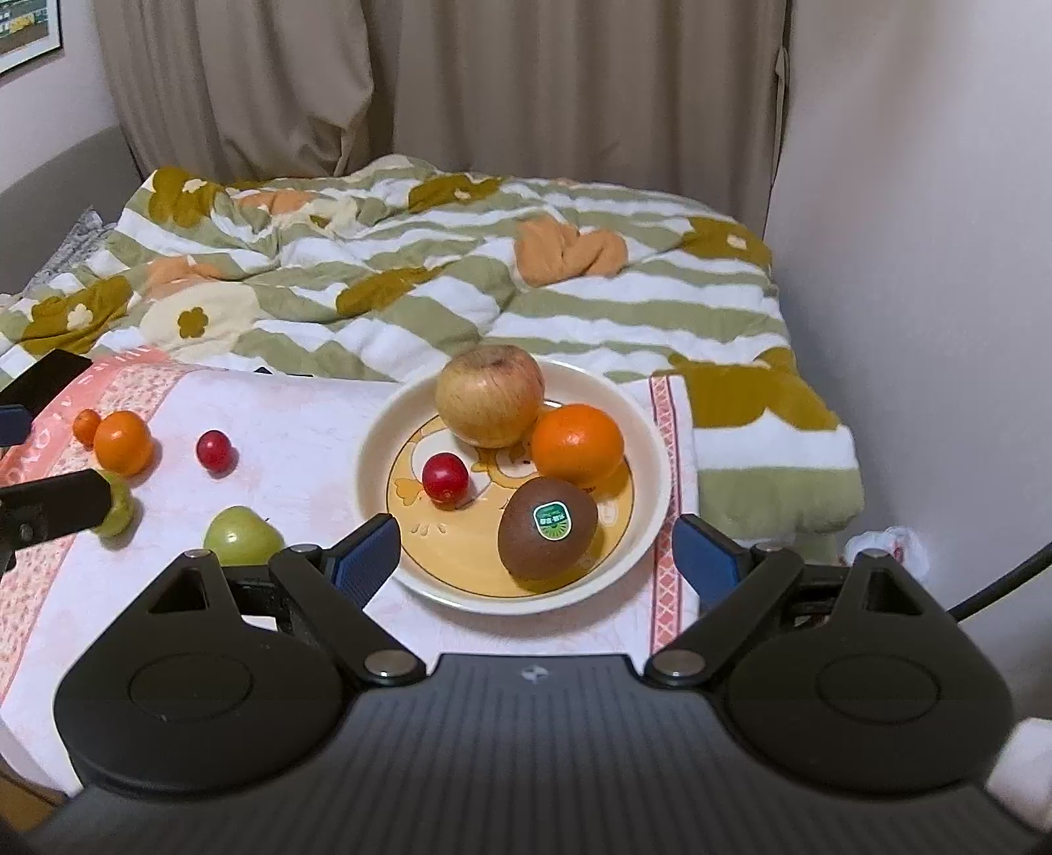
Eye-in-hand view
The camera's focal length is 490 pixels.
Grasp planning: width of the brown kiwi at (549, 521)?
Approx. 5.0 cm
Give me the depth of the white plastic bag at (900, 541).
Approx. 53.4 cm
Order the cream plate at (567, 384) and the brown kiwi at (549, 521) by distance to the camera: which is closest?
The brown kiwi
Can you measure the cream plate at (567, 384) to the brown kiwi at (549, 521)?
Approx. 13.4 cm
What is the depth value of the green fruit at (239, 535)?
Approx. 23.9 cm
